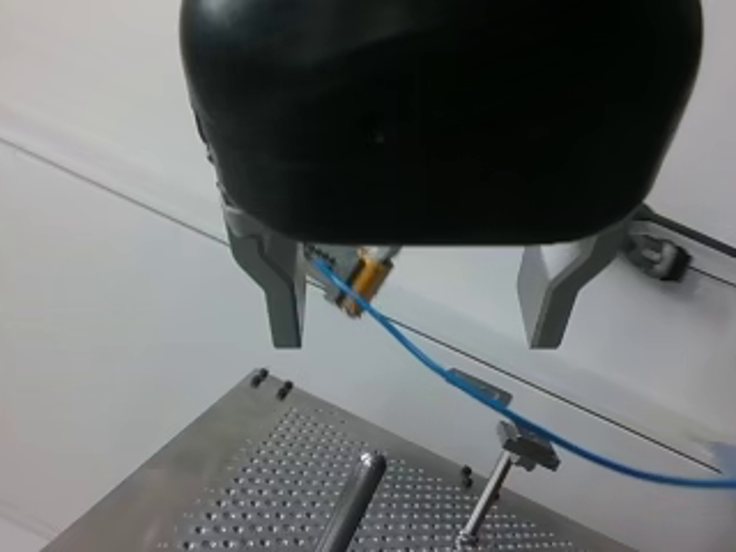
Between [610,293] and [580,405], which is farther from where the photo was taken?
[610,293]

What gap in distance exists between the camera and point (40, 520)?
4.397ft

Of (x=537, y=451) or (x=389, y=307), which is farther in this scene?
(x=389, y=307)

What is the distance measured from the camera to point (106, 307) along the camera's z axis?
1258 mm

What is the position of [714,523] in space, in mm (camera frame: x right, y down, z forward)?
(577, 413, 1160)

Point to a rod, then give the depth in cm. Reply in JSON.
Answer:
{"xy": [353, 507], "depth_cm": 26.3}

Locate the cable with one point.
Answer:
[403,341]

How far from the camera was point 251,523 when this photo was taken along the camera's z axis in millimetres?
476

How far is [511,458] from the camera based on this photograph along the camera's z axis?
1.805ft

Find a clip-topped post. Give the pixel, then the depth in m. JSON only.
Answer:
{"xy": [514, 458], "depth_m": 0.548}

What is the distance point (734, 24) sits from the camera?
1278mm

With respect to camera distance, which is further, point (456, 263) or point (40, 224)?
point (456, 263)

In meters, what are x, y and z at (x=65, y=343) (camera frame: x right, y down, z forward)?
(-0.554, 0.125, 1.279)

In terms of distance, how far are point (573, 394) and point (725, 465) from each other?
0.26 meters

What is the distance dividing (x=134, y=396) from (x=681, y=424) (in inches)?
40.67

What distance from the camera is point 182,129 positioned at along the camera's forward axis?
4.676 feet

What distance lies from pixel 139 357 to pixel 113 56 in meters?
0.62

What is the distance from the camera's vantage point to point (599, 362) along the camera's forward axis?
1.41 m

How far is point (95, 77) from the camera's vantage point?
1437 millimetres

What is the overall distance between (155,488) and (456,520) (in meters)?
0.28
